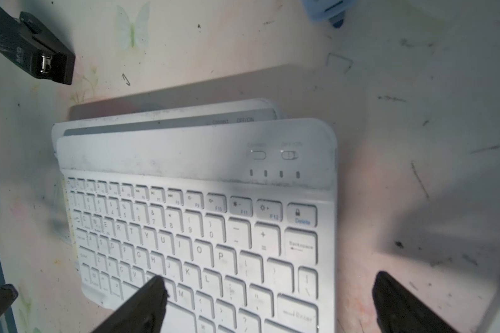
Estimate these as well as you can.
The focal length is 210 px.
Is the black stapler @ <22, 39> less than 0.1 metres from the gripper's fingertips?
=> no
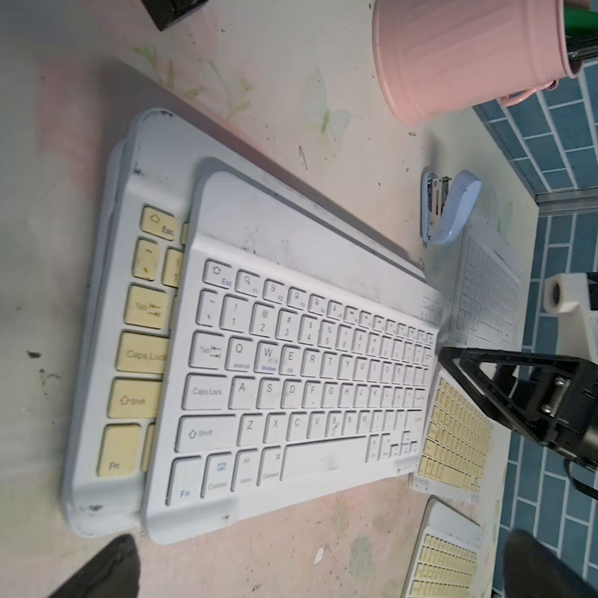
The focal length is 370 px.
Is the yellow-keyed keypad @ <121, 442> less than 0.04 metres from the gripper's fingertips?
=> no
